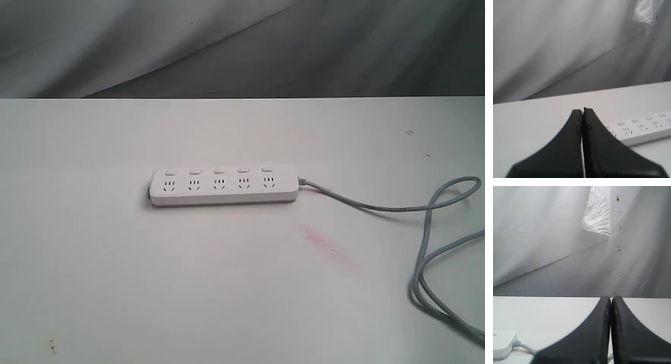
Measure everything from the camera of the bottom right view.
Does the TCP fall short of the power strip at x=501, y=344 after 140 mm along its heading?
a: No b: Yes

b

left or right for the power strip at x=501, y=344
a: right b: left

b

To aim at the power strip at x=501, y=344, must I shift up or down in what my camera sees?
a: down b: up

a

